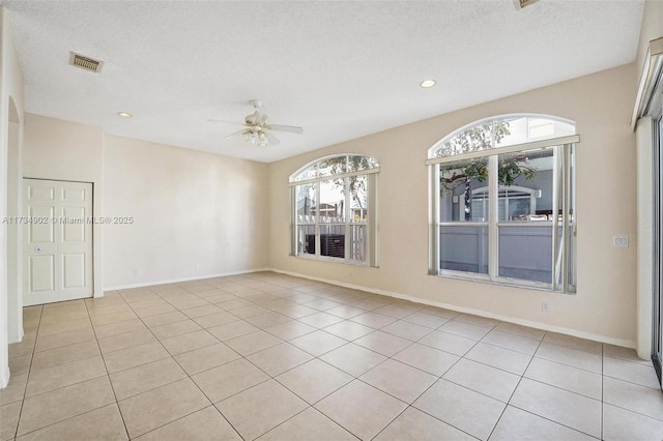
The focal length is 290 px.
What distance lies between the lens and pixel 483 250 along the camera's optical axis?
4562 mm

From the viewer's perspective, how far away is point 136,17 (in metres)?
2.43

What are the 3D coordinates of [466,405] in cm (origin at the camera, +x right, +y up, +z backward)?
(101, -138, -217)

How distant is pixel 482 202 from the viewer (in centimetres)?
440

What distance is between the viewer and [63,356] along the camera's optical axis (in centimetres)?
294

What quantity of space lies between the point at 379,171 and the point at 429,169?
99 cm

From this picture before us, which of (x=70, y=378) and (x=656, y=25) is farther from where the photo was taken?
(x=70, y=378)

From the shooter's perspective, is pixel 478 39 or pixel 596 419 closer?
pixel 596 419

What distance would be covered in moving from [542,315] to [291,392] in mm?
3261

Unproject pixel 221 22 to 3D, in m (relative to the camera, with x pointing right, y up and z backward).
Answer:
(-0.94, 1.70, -2.48)

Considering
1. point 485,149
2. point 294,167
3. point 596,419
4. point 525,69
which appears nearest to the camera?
point 596,419

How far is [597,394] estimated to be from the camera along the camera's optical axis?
2.29m

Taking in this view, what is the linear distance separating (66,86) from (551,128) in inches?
242

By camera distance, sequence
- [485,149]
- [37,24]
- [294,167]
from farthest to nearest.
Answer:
[294,167] > [485,149] > [37,24]

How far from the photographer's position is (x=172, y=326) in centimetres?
379

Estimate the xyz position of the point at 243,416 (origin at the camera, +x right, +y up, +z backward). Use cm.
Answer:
(-62, -138, -204)

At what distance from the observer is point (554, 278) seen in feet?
11.9

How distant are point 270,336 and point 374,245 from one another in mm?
2807

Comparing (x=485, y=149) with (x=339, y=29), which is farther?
(x=485, y=149)

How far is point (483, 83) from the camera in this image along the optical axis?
3.56 meters

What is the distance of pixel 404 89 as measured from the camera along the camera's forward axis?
3732mm

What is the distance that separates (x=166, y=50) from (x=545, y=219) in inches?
190

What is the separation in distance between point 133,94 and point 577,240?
5887 mm
